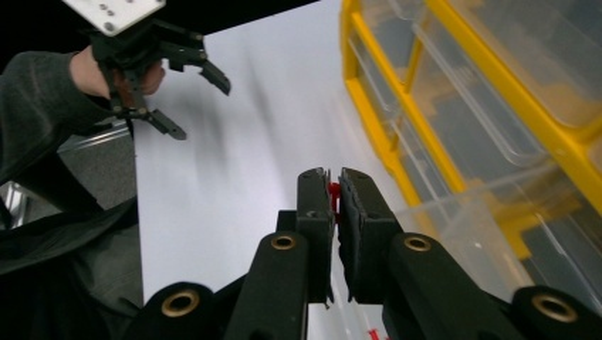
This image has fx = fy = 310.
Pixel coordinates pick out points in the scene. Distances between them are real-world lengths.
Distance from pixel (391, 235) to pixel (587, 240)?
17.7 centimeters

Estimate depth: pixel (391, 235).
7.5 centimeters

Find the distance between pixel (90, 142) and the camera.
124.5 centimeters

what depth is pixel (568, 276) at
18.3 centimeters

